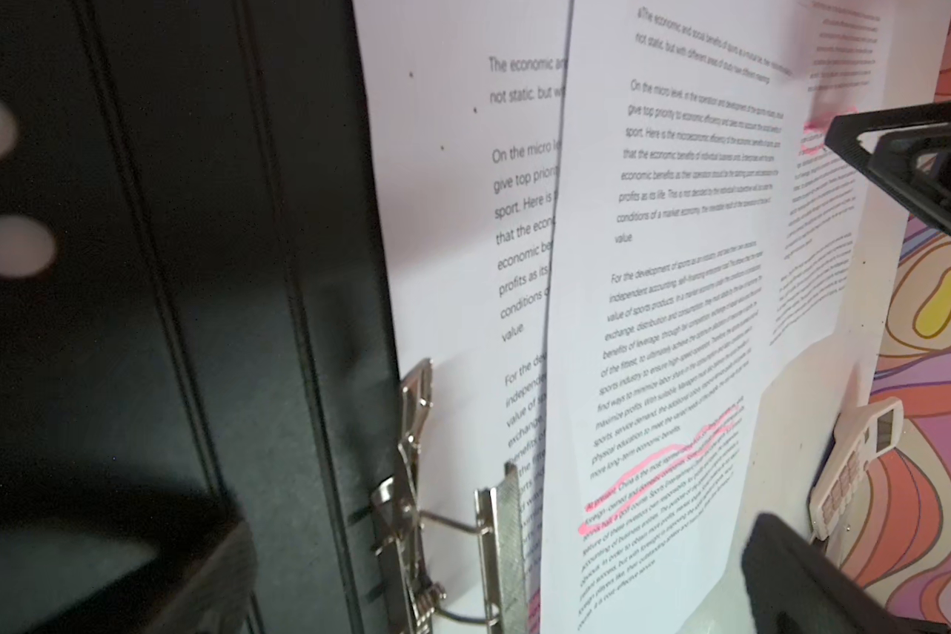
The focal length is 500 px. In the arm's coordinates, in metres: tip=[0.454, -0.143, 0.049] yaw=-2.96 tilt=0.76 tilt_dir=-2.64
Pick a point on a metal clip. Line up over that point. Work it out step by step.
Metal clip: pixel (413, 595)
Spot straight below the gripper: (411, 492)
Gap right in the picture: about 0.002 m
Gap up in the picture: about -0.030 m
Picture right, in the arm's axes = (cos(yaw), sin(yaw)) = (cos(-2.96), sin(-2.96)) = (-0.984, -0.181)
Picture up, in the arm's axes = (-sin(yaw), cos(yaw)) = (0.181, -0.984)
Move = gap right * picture right + gap up * picture up = 0.002 * (-0.984, -0.181) + (-0.030) * (0.181, -0.984) = (-0.007, 0.029) m
New position = tip + move = (0.454, -0.143) + (-0.007, 0.029) = (0.447, -0.114) m
Distance to move = sqrt((-0.007)^2 + 0.029^2) = 0.030 m
Lined up before the move (within 0.02 m)? 0.030 >= 0.02, so no
